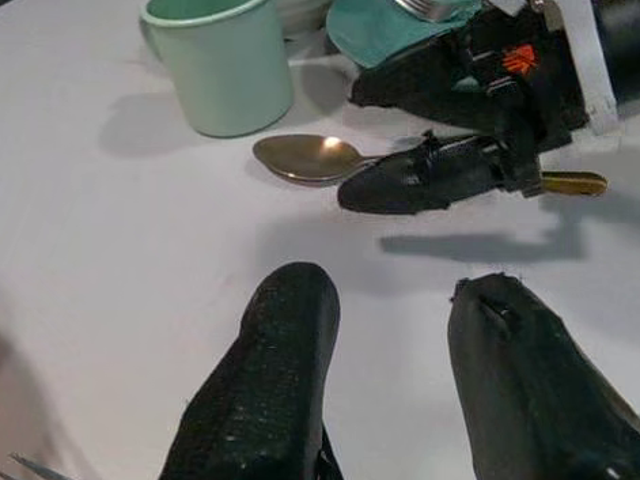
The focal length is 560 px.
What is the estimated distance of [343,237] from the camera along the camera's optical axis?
0.921 ft

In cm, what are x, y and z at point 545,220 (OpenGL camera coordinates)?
(10.9, 0.9, -26.3)

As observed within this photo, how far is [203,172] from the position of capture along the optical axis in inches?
13.50

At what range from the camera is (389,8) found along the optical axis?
42.4cm

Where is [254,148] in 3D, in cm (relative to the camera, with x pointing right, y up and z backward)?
(-4.0, 5.6, -34.5)

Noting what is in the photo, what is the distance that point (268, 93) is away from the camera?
1.151ft

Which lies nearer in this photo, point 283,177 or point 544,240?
point 544,240

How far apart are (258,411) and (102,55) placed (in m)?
0.50

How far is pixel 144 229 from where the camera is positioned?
314mm

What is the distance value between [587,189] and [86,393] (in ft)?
0.83

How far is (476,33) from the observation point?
218 millimetres

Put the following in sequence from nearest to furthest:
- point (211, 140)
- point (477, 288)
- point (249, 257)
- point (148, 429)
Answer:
point (477, 288), point (148, 429), point (249, 257), point (211, 140)

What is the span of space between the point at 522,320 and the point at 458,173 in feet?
0.50

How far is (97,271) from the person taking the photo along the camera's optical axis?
11.64 inches

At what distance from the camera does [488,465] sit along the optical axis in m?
0.08

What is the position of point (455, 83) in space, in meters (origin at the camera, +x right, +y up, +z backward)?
(0.061, 0.070, -0.246)

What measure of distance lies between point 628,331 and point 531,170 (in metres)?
0.08

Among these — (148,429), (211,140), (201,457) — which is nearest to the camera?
(201,457)

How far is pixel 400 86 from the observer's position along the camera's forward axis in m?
0.26

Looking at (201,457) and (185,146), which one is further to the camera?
(185,146)

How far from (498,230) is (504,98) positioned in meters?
0.07
